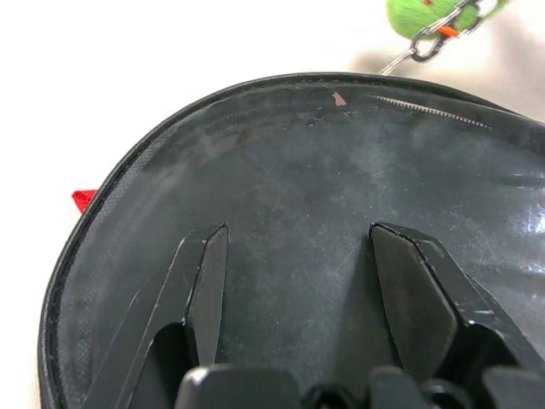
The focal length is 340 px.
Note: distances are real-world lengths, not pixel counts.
distance the point at 214,114 and the point at 133,199 They're about 4.8 cm apart.
distance the point at 397,159 and the point at 438,109 They're about 2.8 cm apart.
distance the point at 345,308 and the point at 501,196 They're about 6.7 cm apart.
Distance of the point at 214,114 from the lens? It's about 13.9 cm away.
i need the depth for the point at 236,345 9.2 cm.
